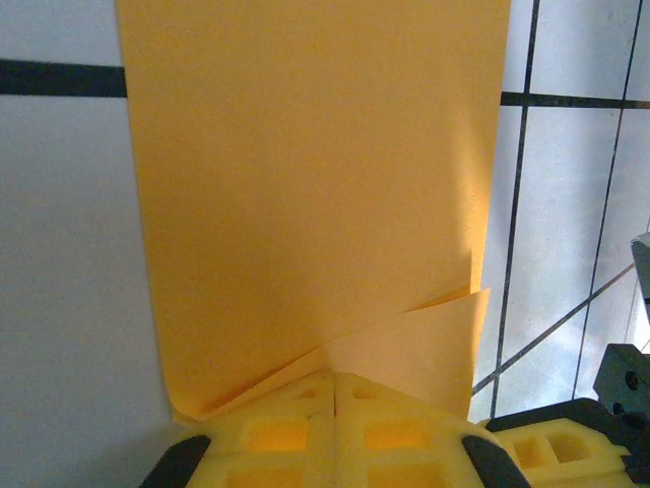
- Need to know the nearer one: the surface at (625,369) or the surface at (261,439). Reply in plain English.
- The nearer one is the surface at (261,439).
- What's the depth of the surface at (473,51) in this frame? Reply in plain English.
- Looks like 0.104 m.
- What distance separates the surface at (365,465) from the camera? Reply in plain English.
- Its depth is about 0.057 m.
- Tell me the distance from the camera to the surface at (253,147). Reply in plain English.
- 0.070 m.
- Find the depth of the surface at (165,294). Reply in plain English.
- Around 0.065 m.
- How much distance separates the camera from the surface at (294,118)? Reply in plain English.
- 0.074 m or so.
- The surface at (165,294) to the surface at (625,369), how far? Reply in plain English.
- About 0.160 m, straight-line.
